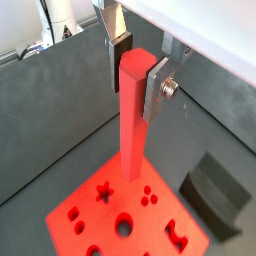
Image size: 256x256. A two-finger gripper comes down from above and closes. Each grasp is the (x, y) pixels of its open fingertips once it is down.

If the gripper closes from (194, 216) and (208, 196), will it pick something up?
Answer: Yes

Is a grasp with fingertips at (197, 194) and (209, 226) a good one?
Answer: No

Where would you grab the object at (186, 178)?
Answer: [[197, 221], [211, 201]]

